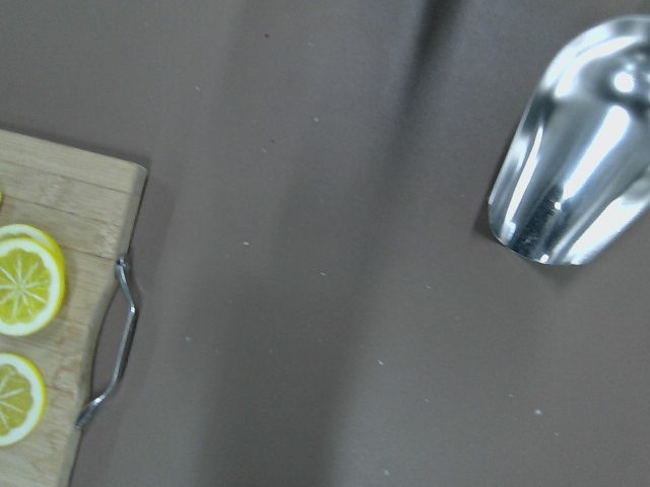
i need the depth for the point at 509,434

30 centimeters

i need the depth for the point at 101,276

31 centimeters

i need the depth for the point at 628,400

29 centimeters

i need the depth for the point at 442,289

31 centimeters

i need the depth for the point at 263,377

31 centimeters

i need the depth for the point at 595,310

30 centimeters

